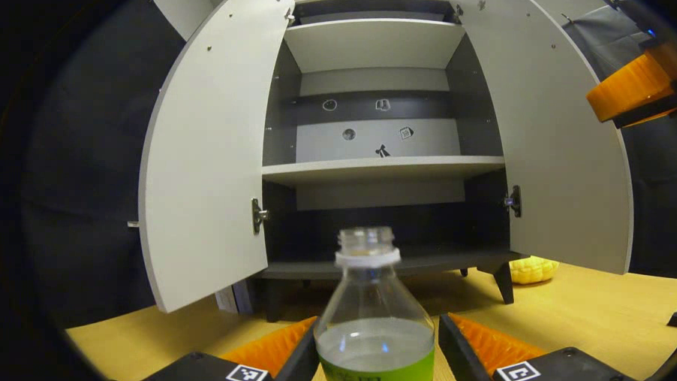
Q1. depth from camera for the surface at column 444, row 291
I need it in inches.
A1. 20 inches

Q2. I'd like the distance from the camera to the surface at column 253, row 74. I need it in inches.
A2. 15 inches

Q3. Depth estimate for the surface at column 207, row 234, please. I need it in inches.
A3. 11 inches

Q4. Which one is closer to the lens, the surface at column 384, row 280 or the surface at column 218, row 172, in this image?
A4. The surface at column 384, row 280

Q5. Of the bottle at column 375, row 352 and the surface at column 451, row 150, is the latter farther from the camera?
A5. Yes

